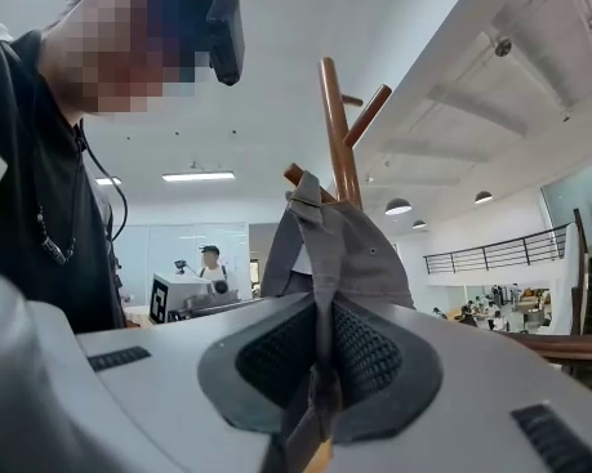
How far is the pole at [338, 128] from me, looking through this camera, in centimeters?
About 23.7 centimeters.

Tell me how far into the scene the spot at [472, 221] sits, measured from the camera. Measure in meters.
About 5.014 meters.

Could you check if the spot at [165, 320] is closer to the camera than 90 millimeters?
Nope.

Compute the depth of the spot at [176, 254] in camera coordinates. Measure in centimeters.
About 408.0 centimeters.

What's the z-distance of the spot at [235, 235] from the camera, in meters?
About 4.166 meters.

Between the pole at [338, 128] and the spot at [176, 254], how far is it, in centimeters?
About 471.2 centimeters.

